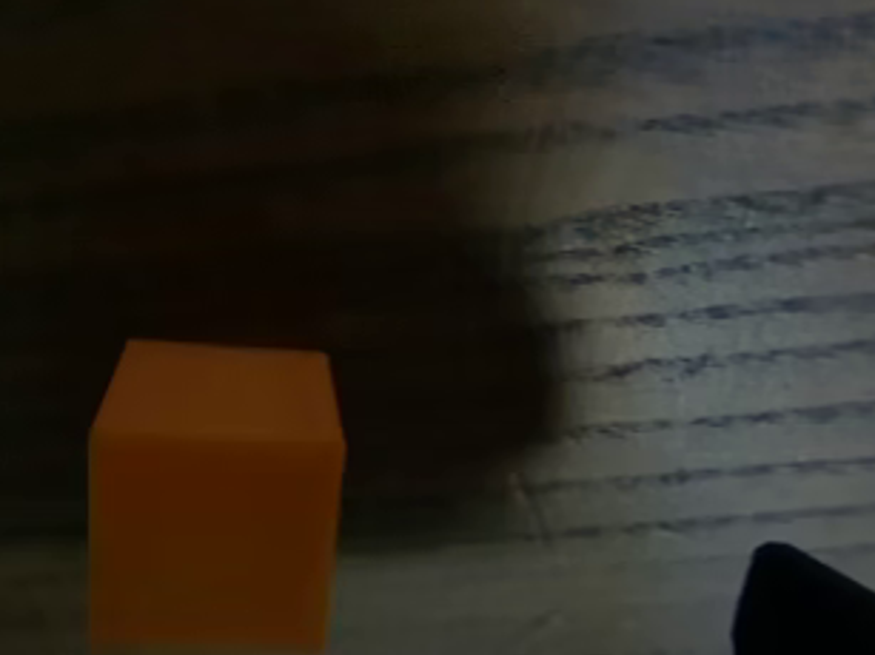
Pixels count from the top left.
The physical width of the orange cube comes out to 0.025 metres.
